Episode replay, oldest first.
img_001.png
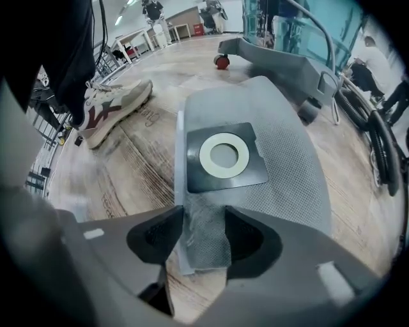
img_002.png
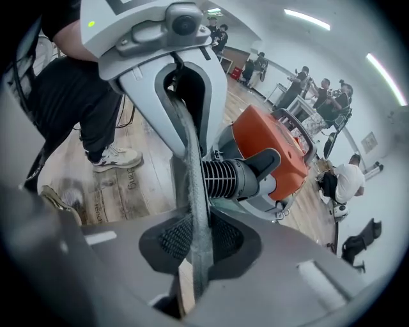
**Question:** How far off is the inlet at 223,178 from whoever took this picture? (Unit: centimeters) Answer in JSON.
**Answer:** {"value_cm": 11.3}

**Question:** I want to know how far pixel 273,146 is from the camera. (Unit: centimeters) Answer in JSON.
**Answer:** {"value_cm": 12.6}

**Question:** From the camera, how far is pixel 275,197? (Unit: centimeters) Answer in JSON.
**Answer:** {"value_cm": 15.8}

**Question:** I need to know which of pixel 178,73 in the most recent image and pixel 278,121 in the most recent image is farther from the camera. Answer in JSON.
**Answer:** {"value": "pixel 278,121 in the most recent image"}

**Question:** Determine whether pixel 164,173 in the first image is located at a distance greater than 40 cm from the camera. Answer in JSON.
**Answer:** {"value": false}

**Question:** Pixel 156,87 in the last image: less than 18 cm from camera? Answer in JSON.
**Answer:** {"value": true}

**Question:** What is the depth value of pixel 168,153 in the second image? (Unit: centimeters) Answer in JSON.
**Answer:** {"value_cm": 54.8}

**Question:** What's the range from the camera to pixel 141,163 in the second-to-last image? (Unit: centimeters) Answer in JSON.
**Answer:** {"value_cm": 17.4}

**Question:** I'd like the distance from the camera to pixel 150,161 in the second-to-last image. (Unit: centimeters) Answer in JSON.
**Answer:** {"value_cm": 17.3}

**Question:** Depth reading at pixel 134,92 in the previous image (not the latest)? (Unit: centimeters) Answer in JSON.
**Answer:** {"value_cm": 20.4}

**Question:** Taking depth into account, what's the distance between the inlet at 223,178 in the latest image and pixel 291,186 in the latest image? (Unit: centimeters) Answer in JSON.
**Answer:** {"value_cm": 13.5}

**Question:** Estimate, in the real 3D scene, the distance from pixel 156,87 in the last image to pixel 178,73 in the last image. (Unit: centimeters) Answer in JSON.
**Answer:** {"value_cm": 2.9}

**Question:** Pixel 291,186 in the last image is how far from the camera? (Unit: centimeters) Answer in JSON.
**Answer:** {"value_cm": 13.2}

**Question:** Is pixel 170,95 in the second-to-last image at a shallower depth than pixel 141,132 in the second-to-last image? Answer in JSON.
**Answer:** {"value": false}

